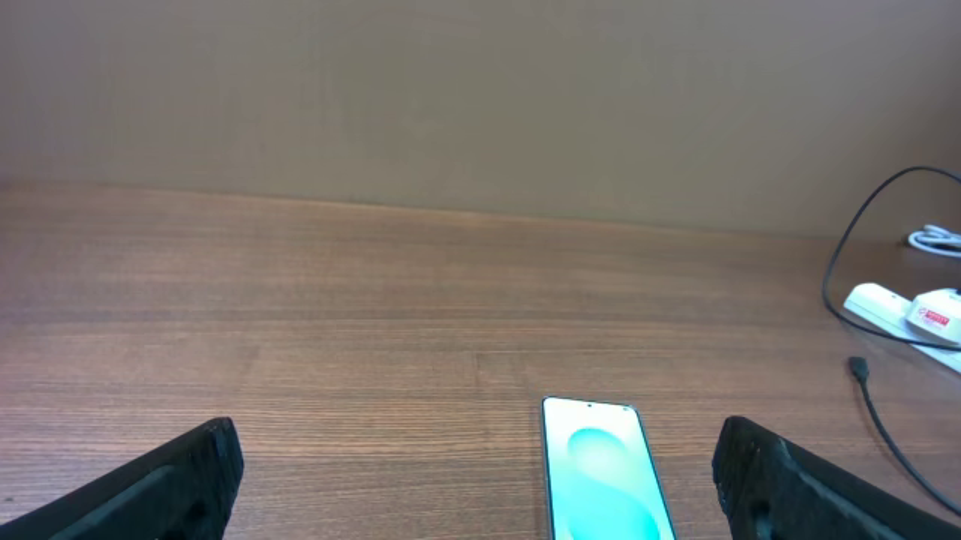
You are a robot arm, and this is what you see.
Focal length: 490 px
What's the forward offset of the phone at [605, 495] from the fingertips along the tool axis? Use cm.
12.8
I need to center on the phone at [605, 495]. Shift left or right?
right
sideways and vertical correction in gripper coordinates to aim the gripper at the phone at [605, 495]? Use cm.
right 7.4, then down 17.3
